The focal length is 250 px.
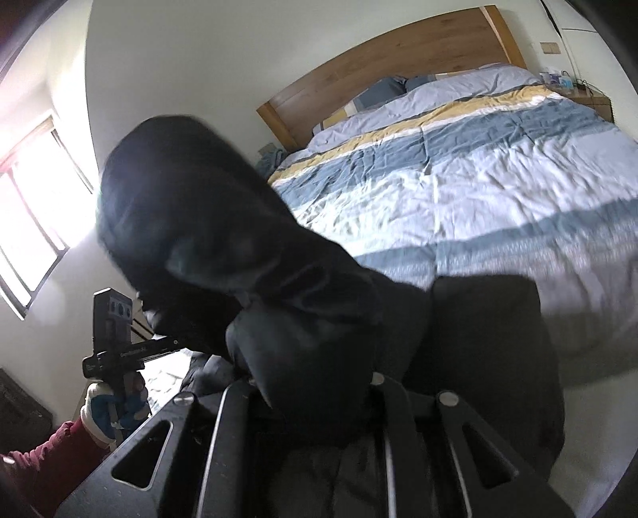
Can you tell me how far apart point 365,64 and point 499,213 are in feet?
4.446

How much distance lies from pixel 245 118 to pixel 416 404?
204.5 cm

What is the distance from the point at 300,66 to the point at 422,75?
77.7 centimetres

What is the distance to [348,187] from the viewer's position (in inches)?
27.38

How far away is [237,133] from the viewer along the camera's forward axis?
5.646 ft

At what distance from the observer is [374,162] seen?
73.8 cm

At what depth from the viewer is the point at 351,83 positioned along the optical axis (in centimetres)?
118.0

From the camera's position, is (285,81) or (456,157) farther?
(285,81)

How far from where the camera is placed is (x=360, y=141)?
102.6 cm

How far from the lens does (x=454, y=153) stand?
20.02 inches

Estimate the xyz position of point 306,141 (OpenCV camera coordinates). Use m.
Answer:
(-0.059, -0.905, 1.581)

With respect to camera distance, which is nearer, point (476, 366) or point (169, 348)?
point (476, 366)

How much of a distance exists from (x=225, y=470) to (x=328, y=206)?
26.74 inches

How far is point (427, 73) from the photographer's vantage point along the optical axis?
3.141 ft

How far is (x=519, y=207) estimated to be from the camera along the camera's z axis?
280 mm

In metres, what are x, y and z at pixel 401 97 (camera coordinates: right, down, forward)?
(0.437, -0.865, 0.960)

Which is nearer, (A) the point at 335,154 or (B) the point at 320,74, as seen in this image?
(A) the point at 335,154
